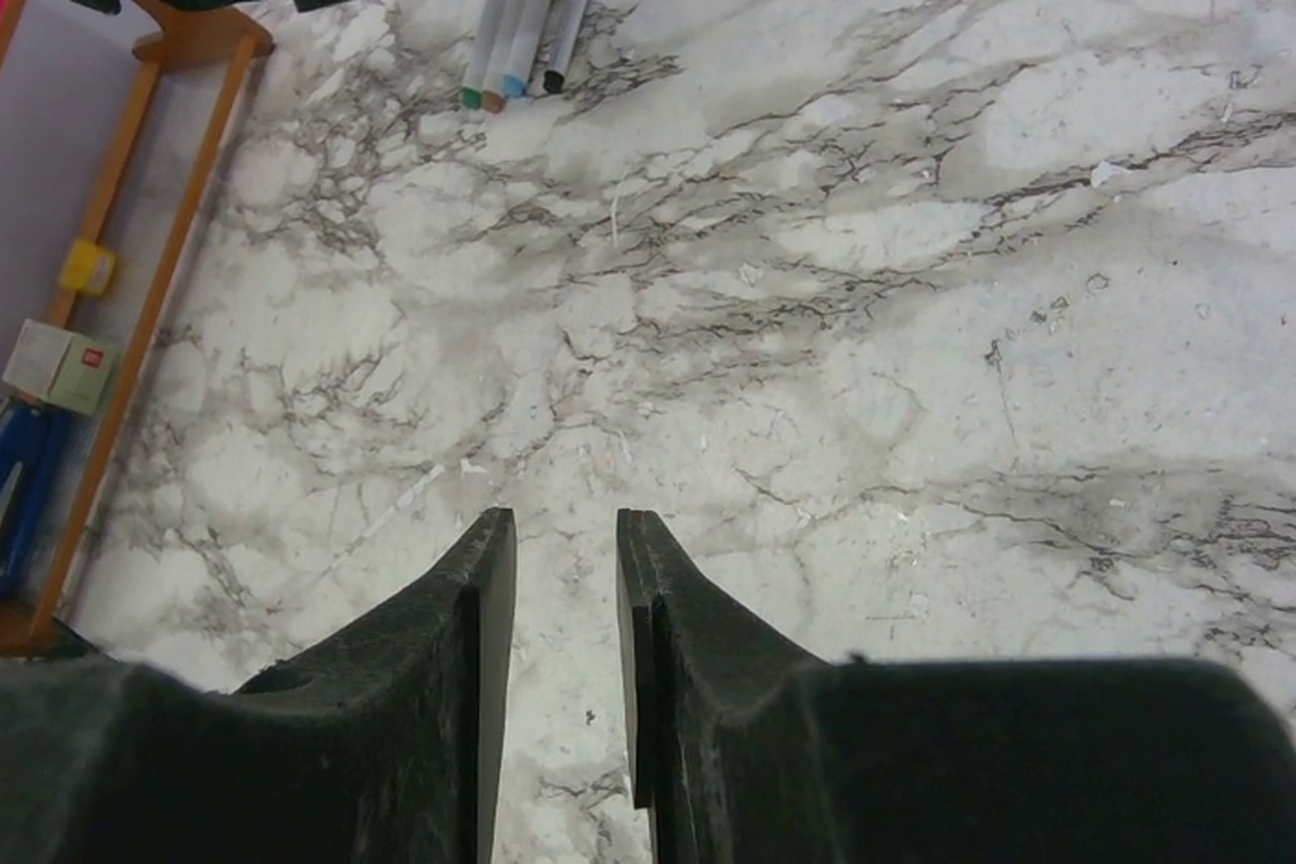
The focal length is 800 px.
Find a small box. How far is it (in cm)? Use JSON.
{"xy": [63, 361], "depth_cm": 58.8}
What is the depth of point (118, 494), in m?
0.581
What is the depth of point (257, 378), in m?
0.510
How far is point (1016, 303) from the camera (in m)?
0.257
